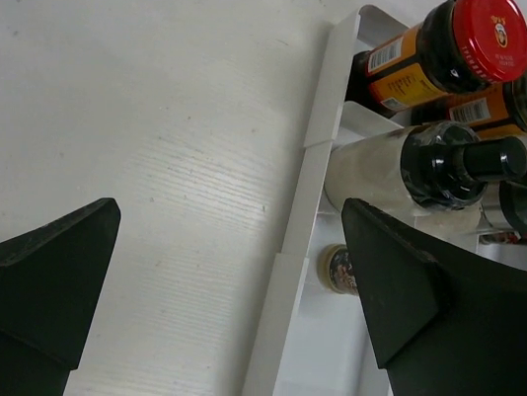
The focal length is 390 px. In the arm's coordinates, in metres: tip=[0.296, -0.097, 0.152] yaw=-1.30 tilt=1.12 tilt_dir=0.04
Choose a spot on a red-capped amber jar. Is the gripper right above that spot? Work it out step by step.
Red-capped amber jar: pixel (469, 45)
Where the gripper would land: (151, 222)
Offset right in the image ≈ 0.157 m
Offset up in the image ≈ 0.102 m
Image right, in the arm's axes = (cos(yaw), sin(yaw)) = (cos(-1.30), sin(-1.30)) = (0.267, -0.964)
Image up, in the arm's axes = (-sin(yaw), cos(yaw)) = (0.964, 0.267)
Move = offset right × image right + offset up × image up = 0.157 × (0.267, -0.964) + 0.102 × (0.964, 0.267) = (0.140, -0.124) m
Goal = tip + move = (0.296, -0.097) + (0.140, -0.124) = (0.436, -0.221) m
Distance to move = √(0.140² + (-0.124)²) = 0.187 m
Lined up (within 0.02 m)? 0.187 ≥ 0.02, so no
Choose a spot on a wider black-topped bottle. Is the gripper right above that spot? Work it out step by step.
Wider black-topped bottle: pixel (418, 171)
Where the gripper would land: (151, 222)
Offset right in the image ≈ 0.141 m
Offset up in the image ≈ 0.029 m
Image right, in the arm's axes = (cos(yaw), sin(yaw)) = (cos(-1.30), sin(-1.30)) = (0.267, -0.964)
Image up, in the arm's axes = (-sin(yaw), cos(yaw)) = (0.964, 0.267)
Move = offset right × image right + offset up × image up = 0.141 × (0.267, -0.964) + 0.029 × (0.964, 0.267) = (0.066, -0.128) m
Goal = tip + move = (0.296, -0.097) + (0.066, -0.128) = (0.362, -0.225) m
Distance to move = √(0.066² + (-0.128)²) = 0.144 m
Lined up (within 0.02 m)? 0.144 ≥ 0.02, so no
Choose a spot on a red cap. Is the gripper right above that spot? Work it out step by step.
Red cap: pixel (489, 23)
Where the gripper would land: (151, 222)
Offset right in the image ≈ 0.173 m
Offset up in the image ≈ 0.119 m
Image right, in the arm's axes = (cos(yaw), sin(yaw)) = (cos(-1.30), sin(-1.30)) = (0.267, -0.964)
Image up, in the arm's axes = (-sin(yaw), cos(yaw)) = (0.964, 0.267)
Move = offset right × image right + offset up × image up = 0.173 × (0.267, -0.964) + 0.119 × (0.964, 0.267) = (0.161, -0.135) m
Goal = tip + move = (0.296, -0.097) + (0.161, -0.135) = (0.457, -0.232) m
Distance to move = √(0.161² + (-0.135)²) = 0.210 m
Lined up (within 0.02 m)? 0.210 ≥ 0.02, so no
